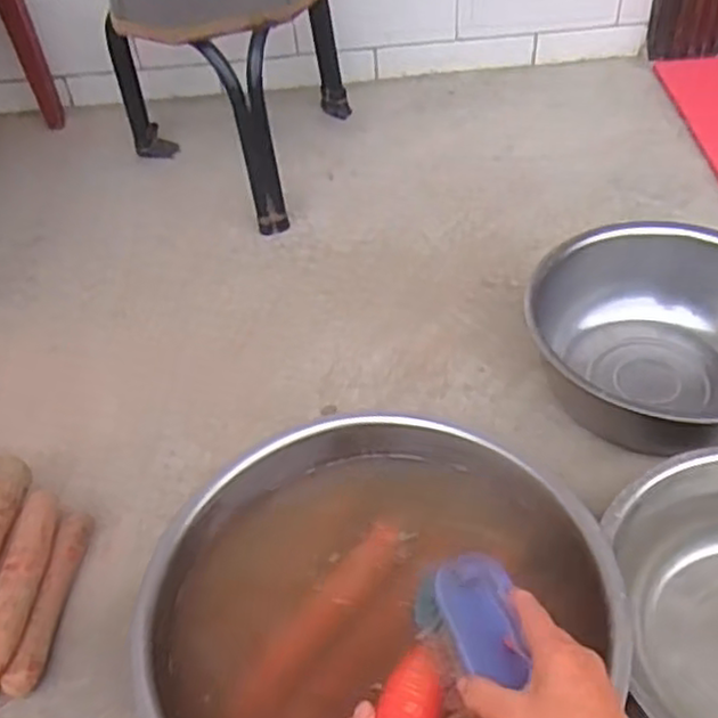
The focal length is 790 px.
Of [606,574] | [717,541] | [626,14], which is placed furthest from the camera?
[626,14]

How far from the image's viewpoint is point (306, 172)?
123.0cm

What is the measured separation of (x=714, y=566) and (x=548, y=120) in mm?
799

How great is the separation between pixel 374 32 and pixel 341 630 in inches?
42.08

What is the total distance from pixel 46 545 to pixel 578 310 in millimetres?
620

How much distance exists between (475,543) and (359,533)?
10.1 cm

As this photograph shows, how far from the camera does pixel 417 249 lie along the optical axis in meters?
1.087

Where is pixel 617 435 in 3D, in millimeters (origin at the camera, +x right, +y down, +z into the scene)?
(270, 81, 827)

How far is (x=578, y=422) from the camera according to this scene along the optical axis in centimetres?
85.5

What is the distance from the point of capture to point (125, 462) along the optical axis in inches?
34.22

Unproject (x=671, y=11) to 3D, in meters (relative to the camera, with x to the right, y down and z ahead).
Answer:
(0.514, -0.570, 1.308)

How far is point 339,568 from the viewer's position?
671 millimetres

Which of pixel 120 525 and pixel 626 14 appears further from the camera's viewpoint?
pixel 626 14

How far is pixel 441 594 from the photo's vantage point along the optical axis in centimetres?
54.9

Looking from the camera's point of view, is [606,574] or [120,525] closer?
[606,574]

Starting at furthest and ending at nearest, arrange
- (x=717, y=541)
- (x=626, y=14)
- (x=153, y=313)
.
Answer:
(x=626, y=14) > (x=153, y=313) > (x=717, y=541)

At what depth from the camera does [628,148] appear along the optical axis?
3.923 ft

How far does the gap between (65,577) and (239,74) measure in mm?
656

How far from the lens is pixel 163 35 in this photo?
999 millimetres

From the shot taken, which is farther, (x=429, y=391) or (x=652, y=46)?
(x=652, y=46)

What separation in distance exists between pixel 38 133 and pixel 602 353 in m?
1.077

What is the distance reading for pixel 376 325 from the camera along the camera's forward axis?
98.2cm

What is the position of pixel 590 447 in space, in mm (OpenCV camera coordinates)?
(245, 94, 838)
